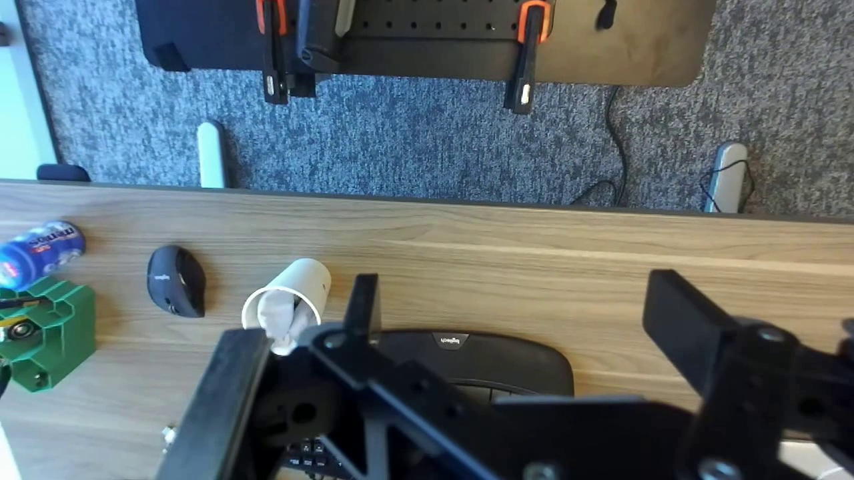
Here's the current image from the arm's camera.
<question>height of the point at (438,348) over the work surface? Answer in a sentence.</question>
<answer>It's 25 mm up.</answer>
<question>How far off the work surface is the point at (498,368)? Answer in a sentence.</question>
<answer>It's 30 mm up.</answer>
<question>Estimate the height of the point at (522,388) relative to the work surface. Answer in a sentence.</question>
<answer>It's 35 mm up.</answer>
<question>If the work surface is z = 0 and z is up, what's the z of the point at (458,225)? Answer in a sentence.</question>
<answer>Its height is 0 mm.</answer>
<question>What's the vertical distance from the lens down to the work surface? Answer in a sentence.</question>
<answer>It's 560 mm up.</answer>
